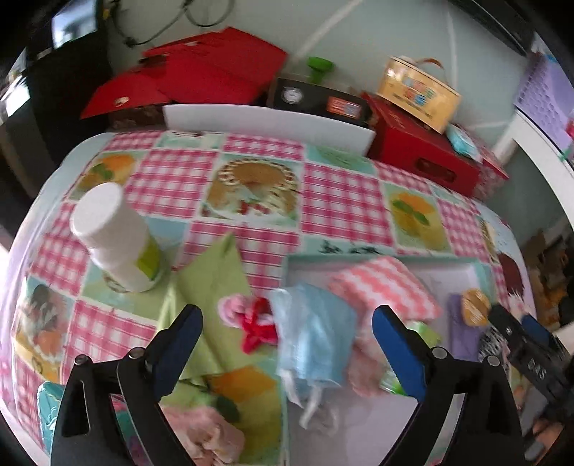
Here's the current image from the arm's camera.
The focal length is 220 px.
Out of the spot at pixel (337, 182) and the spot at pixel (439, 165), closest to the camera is the spot at pixel (337, 182).
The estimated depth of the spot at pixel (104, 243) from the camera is 112 mm.
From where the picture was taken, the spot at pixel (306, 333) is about 149 mm away.
